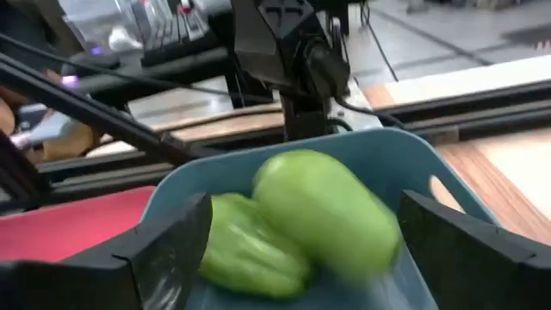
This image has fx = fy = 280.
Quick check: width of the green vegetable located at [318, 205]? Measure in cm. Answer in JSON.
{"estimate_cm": 5.7}
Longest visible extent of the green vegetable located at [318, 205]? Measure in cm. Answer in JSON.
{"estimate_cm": 10.3}
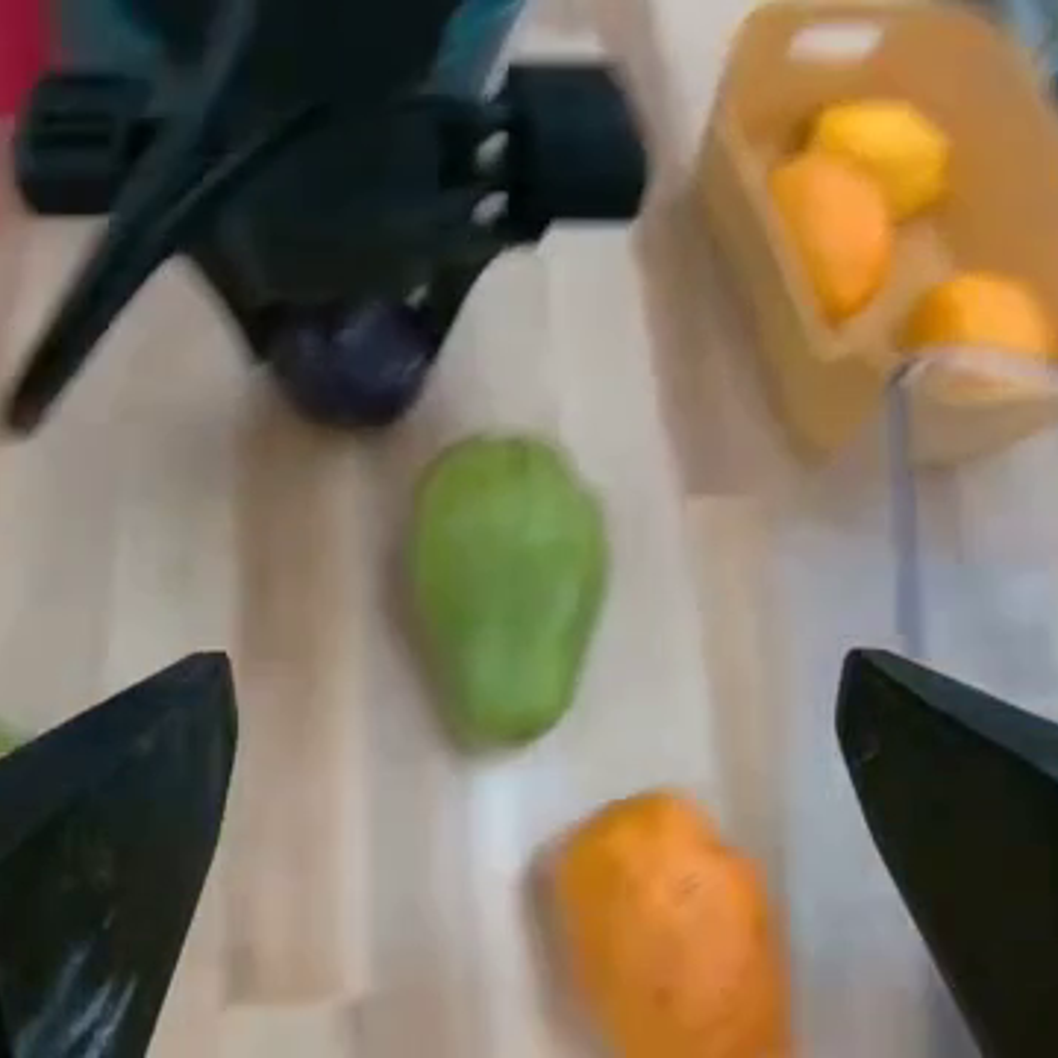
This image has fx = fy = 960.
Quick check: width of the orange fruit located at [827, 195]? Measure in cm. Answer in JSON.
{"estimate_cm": 4.2}
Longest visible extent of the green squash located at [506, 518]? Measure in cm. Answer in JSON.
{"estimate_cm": 10.1}
